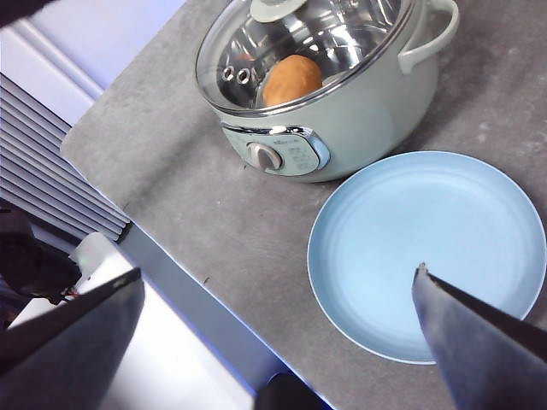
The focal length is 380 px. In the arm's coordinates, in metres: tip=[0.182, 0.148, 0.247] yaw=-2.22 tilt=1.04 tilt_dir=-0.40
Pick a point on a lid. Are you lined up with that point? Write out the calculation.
Lid: at (338, 33)
Where the gripper would land if lowered vertically: (392, 395)
Gap right in the picture ≈ 0.010 m, ignoring height (the point only appears left of the landing spot because of the viewpoint)
Gap up in the picture ≈ 0.388 m
Picture right, in the arm's axes = (cos(yaw), sin(yaw)) = (cos(-2.22), sin(-2.22)) = (-0.605, -0.797)
Picture up, in the arm's axes = (-sin(yaw), cos(yaw)) = (0.797, -0.605)
Move = gap right × picture right + gap up × picture up = 0.010 × (-0.605, -0.797) + 0.388 × (0.797, -0.605) = (0.303, -0.243) m
New position = tip + move = (0.182, 0.148) + (0.303, -0.243) = (0.485, -0.095) m
Length of the move = √(0.303² + (-0.243)²) = 0.388 m
Lined up (within 0.02 m)? 0.388 ≥ 0.02, so no
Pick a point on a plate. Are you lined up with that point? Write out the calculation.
Plate: at (443, 209)
Where the gripper would land if lowered vertically: (392, 395)
Gap right in the picture ≈ 0.074 m
Gap up in the picture ≈ 0.152 m
Picture right, in the arm's axes = (cos(yaw), sin(yaw)) = (cos(-2.22), sin(-2.22)) = (-0.605, -0.797)
Picture up, in the arm's axes = (-sin(yaw), cos(yaw)) = (0.797, -0.605)
Move = gap right × picture right + gap up × picture up = 0.074 × (-0.605, -0.797) + 0.152 × (0.797, -0.605) = (0.076, -0.151) m
New position = tip + move = (0.182, 0.148) + (0.076, -0.151) = (0.258, -0.003) m
Length of the move = √(0.076² + (-0.151)²) = 0.169 m
Lined up (within 0.02 m)? 0.169 ≥ 0.02, so no
